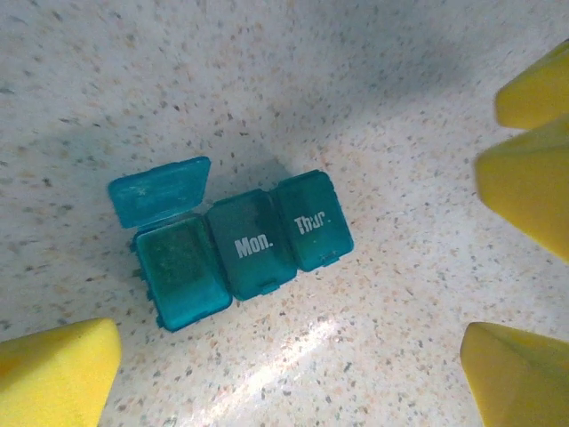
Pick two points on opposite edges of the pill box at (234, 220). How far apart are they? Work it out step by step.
Real size ≈ 8.3 cm
Edge pixels: (138, 257), (331, 184)
Apparent size = √((331 - 138)² + (257 - 184)²) = 206 px
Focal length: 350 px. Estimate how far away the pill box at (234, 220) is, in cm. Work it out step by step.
Depth = focal length · real size / apparent size = 350 · 8.3 / 206 = 14.1 cm
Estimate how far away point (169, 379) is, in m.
0.141
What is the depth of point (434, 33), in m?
0.223
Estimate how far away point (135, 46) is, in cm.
15.0
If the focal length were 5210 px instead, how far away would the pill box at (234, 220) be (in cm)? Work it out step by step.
Depth = focal length · real size / apparent size = 5210 · 8.3 / 206 = 209.9 cm
